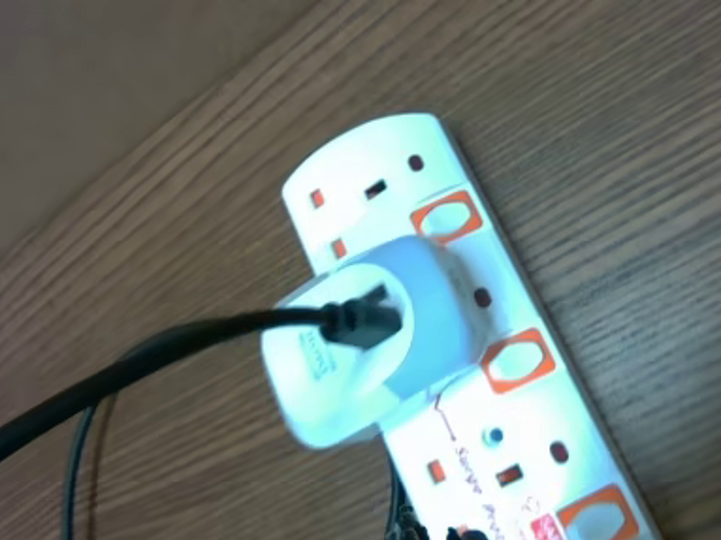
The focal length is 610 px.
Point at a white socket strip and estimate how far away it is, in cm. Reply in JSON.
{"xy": [503, 452], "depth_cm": 19.3}
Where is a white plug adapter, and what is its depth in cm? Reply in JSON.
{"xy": [343, 386], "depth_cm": 17.6}
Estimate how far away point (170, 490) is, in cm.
27.3
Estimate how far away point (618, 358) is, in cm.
20.7
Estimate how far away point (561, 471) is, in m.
0.187
